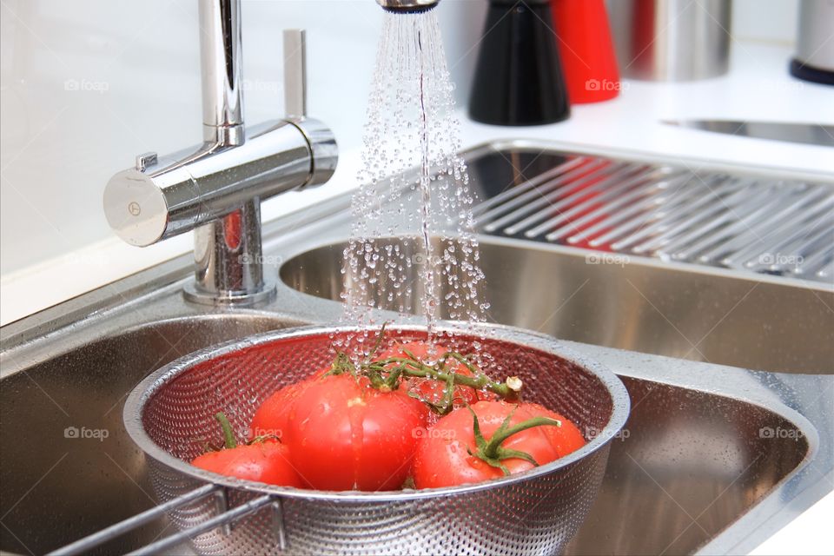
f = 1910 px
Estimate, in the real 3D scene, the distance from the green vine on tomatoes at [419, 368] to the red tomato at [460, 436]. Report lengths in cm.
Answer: 5.4 centimeters.
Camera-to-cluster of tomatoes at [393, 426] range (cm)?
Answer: 84.9 centimeters.
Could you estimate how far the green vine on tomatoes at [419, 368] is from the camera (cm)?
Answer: 88.7 centimeters.
